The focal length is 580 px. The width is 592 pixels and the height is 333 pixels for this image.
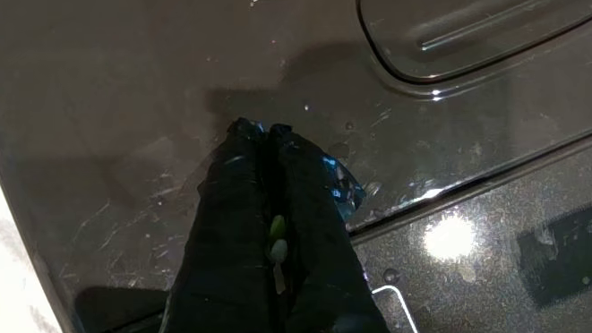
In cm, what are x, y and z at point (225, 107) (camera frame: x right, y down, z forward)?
(-2.2, -1.7, 17.4)

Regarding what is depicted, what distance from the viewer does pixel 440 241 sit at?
169 mm

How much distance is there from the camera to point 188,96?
176 millimetres

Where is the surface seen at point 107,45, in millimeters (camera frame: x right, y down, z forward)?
(-60, -39, 182)

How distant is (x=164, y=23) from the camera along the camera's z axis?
18.4 cm

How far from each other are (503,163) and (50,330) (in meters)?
0.25

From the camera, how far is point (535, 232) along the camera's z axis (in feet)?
0.57

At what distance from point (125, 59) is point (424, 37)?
0.301 ft

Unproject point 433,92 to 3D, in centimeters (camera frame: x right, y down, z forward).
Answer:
(3.9, -2.2, 18.2)

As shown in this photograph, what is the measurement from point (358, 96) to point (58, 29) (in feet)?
0.32

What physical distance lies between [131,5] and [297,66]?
0.06 meters

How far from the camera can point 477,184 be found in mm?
180

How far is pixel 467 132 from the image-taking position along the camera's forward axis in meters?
0.18

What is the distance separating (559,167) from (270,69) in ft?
0.29

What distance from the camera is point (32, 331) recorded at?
30.1 cm

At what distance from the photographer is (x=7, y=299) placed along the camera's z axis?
30.3cm

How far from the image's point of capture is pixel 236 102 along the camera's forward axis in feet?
0.57

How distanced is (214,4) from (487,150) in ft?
0.31
